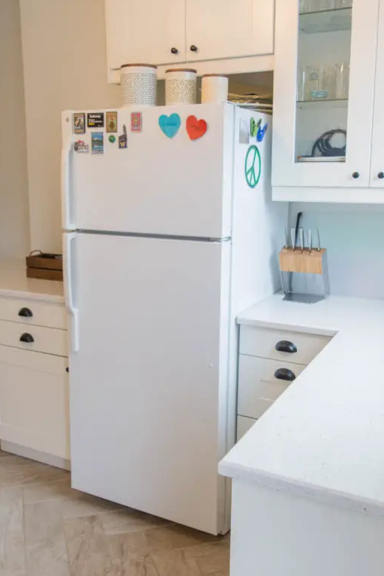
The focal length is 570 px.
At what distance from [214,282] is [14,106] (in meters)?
2.12

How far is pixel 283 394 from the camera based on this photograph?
1.42 metres

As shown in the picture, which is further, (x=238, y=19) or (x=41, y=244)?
(x=41, y=244)

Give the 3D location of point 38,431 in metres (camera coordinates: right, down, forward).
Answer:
(-0.72, 0.67, 2.69)

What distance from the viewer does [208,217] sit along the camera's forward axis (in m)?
1.98

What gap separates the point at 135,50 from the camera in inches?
95.4

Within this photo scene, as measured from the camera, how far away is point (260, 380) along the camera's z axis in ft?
7.20

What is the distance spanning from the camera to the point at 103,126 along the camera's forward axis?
2.12 metres

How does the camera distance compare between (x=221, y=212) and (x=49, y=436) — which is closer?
(x=221, y=212)

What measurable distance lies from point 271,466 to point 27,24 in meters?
2.79

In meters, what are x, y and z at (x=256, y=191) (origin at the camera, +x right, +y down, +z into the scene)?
(0.25, -0.38, 2.23)

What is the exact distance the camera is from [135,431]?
2285 mm

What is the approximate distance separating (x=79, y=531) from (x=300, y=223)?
1.60 meters

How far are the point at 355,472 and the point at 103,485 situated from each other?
159 centimetres

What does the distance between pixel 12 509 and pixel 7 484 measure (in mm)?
208

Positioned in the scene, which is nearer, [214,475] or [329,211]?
[214,475]

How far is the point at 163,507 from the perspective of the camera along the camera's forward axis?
2292mm

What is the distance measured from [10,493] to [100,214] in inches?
52.7

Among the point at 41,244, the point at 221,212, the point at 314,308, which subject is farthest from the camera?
the point at 41,244

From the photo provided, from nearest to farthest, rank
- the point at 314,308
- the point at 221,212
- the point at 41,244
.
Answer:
1. the point at 221,212
2. the point at 314,308
3. the point at 41,244

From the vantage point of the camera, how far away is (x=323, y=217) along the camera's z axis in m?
2.56

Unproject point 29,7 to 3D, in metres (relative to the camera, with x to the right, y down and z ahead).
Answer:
(-0.86, -1.49, 2.96)

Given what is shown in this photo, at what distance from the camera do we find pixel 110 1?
242 centimetres
